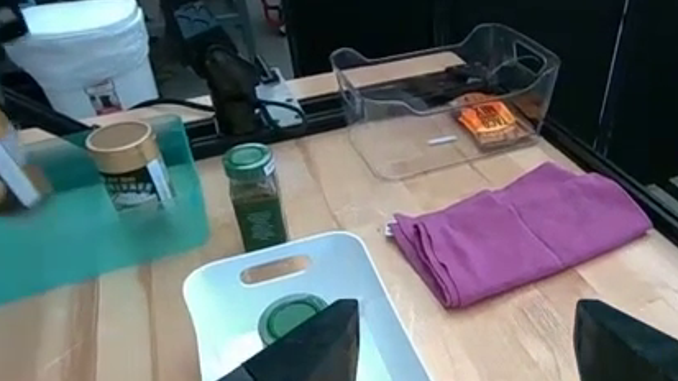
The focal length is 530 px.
The camera is separated from pixel x=186, y=357 by 450 millimetres.
Pixel x=407, y=9 and pixel x=204, y=137 differ in depth, and the closer of them is pixel x=204, y=137.
Between pixel x=513, y=321 and pixel x=312, y=347, the one more in the foreground is pixel x=312, y=347.
Checking pixel x=498, y=105 against pixel x=404, y=10, the one with less depth is pixel x=498, y=105.
Straight-line distance, pixel x=407, y=9 to pixel x=498, y=105: 855 millimetres.
The segment joining pixel x=312, y=347 and pixel x=204, y=137 has a length of 666 millimetres.
In the real scene, pixel x=186, y=357 and pixel x=513, y=321 are separated by 276 millimetres, point to point.
